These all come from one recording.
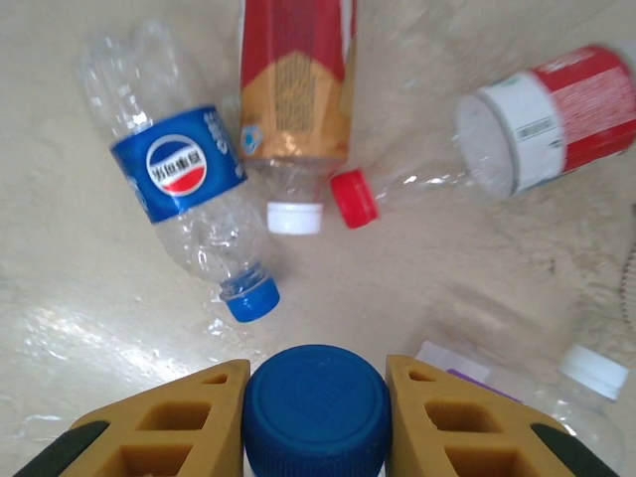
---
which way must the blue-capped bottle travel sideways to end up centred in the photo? Right.
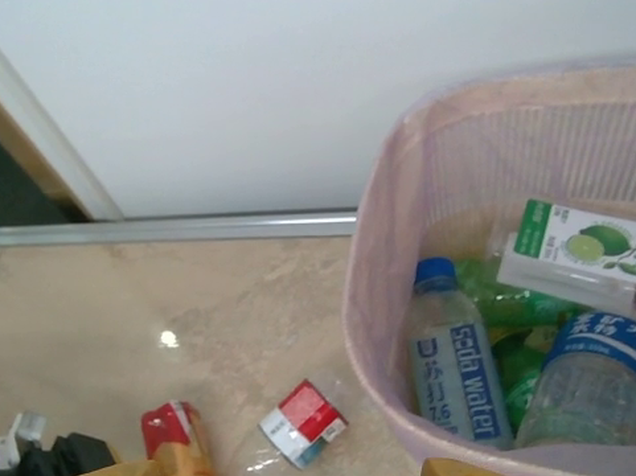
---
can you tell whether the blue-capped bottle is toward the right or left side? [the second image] Right.
